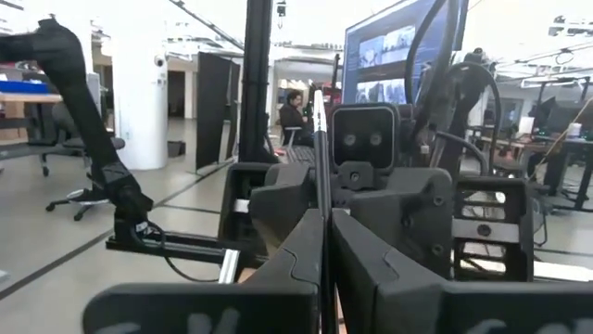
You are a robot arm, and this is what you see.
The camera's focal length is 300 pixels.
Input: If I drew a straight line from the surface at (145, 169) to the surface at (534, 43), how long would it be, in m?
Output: about 5.54 metres
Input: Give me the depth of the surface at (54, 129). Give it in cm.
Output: about 345 centimetres
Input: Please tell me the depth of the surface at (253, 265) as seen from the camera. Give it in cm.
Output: about 57 centimetres
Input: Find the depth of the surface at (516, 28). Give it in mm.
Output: about 4021 millimetres
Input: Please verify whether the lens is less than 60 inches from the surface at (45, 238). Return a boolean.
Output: false
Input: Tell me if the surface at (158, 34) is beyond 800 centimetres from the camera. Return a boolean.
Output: false
